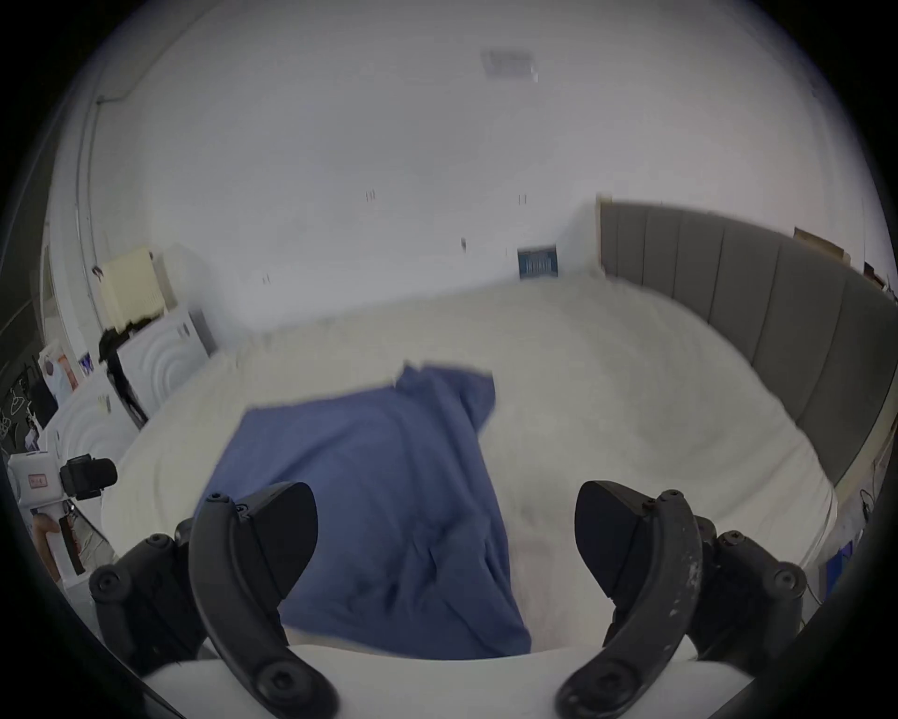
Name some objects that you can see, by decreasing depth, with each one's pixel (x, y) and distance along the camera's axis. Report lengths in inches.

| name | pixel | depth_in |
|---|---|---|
| dark blue box | [534, 262] | 41.8 |
| blue cloth | [410, 558] | 9.9 |

